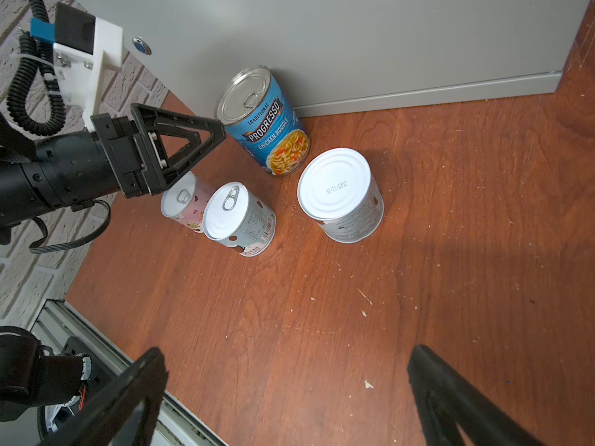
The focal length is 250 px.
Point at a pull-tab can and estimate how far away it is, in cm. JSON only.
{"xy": [238, 216], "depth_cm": 29.8}
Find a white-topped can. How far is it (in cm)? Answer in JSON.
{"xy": [338, 193], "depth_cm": 24.0}
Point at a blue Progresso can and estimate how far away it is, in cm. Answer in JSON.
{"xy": [268, 123], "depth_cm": 29.6}
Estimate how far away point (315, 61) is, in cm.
29.9
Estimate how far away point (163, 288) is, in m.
0.414
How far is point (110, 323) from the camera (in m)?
0.450
